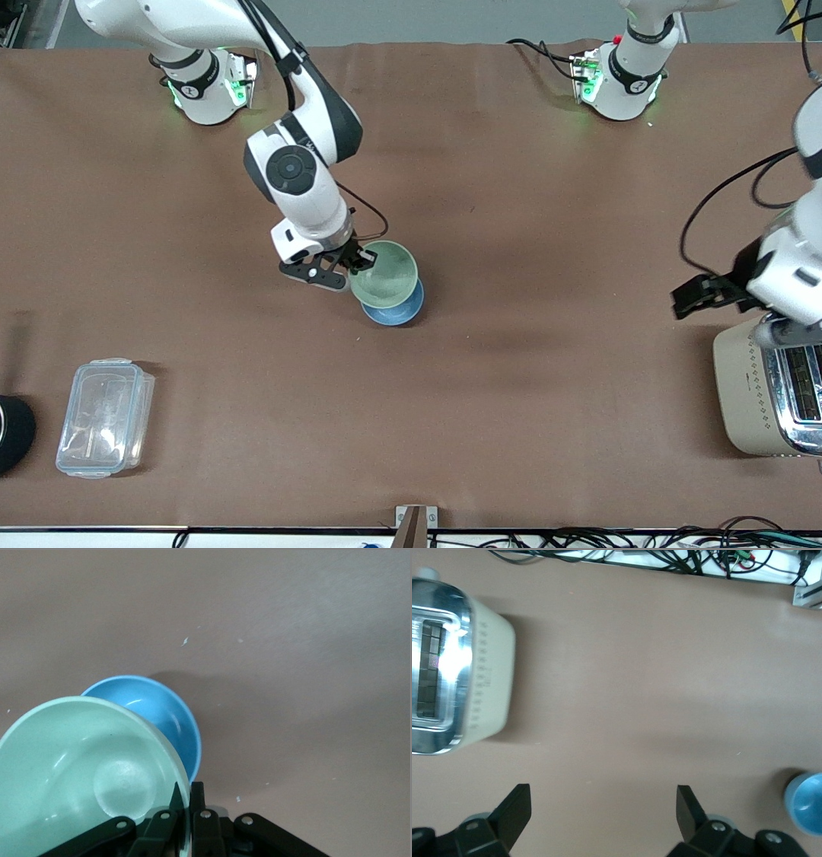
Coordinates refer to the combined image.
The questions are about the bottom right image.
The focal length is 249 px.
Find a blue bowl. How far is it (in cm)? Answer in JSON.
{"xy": [806, 804], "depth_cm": 55.2}
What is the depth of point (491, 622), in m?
0.393
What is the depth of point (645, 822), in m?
0.553
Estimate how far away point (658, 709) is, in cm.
53.7
